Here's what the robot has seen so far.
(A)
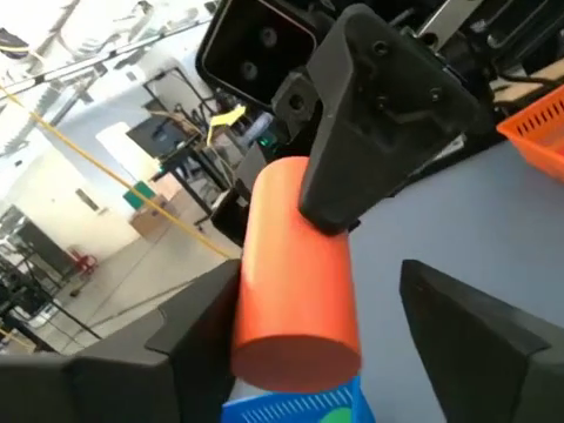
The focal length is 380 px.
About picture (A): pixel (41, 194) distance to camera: 15.7 ft
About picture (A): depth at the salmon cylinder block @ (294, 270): 0.3 ft
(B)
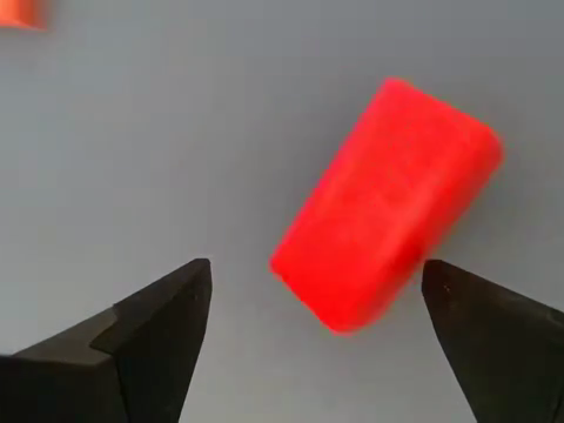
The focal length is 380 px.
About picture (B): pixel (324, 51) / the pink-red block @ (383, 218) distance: 0.2 ft
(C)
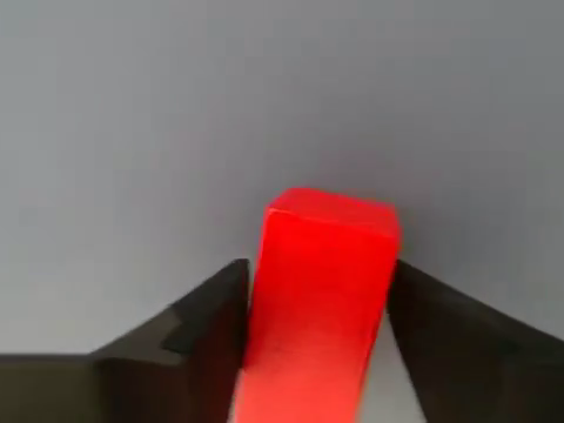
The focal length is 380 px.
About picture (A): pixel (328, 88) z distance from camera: 0.4 ft
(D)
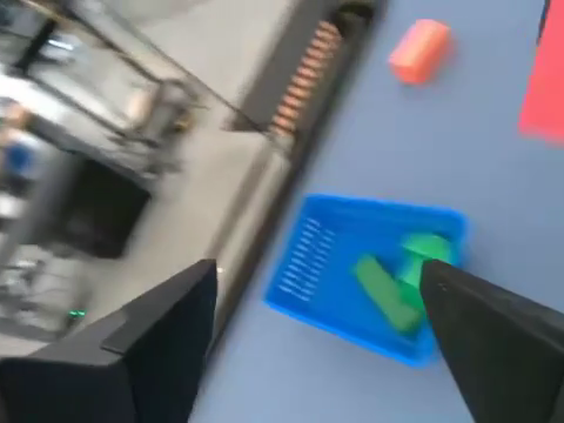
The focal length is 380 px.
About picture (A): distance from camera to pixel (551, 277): 1.0 ft
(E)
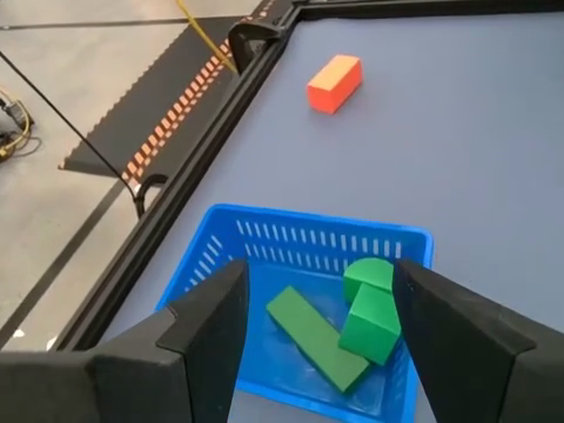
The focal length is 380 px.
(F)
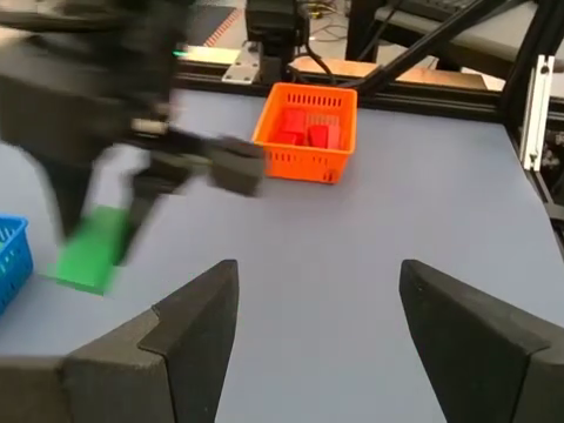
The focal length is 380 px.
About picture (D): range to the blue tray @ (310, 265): 1.2 ft
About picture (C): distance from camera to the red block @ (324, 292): 0.3 ft
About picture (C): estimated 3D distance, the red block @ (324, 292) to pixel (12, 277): 0.4 ft
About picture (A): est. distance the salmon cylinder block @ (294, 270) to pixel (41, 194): 18.4 ft
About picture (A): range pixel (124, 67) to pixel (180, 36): 2.9 ft
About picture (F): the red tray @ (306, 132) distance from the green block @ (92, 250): 1.1 ft
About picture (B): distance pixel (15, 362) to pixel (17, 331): 0.6 ft
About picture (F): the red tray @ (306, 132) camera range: 1.7 ft
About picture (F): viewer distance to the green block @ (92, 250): 0.8 ft
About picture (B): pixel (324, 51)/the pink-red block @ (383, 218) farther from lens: pixel (324, 51)
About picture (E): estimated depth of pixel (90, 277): 5.0 ft
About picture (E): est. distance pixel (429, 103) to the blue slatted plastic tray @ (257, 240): 0.7 ft
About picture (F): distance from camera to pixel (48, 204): 1.4 ft
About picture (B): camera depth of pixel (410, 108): 0.3 ft
